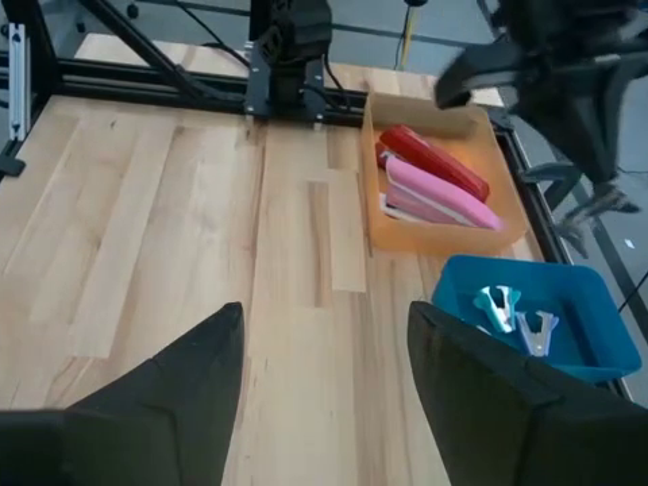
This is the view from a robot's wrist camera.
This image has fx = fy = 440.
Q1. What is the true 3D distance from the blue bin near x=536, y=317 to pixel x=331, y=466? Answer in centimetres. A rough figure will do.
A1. 30

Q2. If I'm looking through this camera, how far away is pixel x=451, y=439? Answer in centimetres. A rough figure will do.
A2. 9

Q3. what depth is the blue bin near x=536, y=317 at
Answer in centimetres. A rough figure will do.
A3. 53

